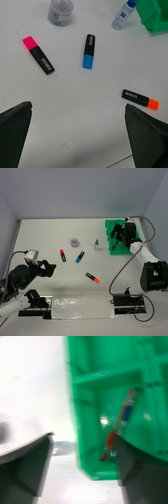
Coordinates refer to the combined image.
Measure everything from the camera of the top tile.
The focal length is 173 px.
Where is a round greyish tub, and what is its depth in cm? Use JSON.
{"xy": [60, 10], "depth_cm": 43.1}
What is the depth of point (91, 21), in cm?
51.4
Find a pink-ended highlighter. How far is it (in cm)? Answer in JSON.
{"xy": [38, 54], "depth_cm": 41.0}
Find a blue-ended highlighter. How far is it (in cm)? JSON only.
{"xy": [88, 51], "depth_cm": 45.7}
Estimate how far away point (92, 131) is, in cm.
40.0
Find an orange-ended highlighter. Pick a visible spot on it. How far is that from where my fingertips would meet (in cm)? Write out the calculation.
Where the fingertips would meet: at (77, 106), depth ≈ 14.9 cm
Orange-ended highlighter: at (140, 99), depth ≈ 45.1 cm
Forward = object depth − fingertip depth = 45.1 − 14.9 = 30.2 cm
Right of the fingertips ≈ 15.2 cm
Down from the fingertips ≈ 1.4 cm
Total distance = √(forward² + right² + down²) = √(30.2² + 15.2² + 1.4²) = 33.8 cm
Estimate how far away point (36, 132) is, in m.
0.36
